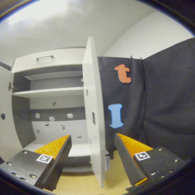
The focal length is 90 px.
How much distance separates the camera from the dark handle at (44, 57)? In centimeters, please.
37.6 centimeters or so.
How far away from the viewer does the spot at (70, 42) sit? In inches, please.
The camera is 47.7 inches from the spot at (70, 42).
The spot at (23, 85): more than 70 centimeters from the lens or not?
No
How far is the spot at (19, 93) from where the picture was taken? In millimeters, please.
344 millimeters from the camera.
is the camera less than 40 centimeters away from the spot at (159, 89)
No
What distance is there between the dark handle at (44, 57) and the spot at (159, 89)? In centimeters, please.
About 84.0 centimeters apart.
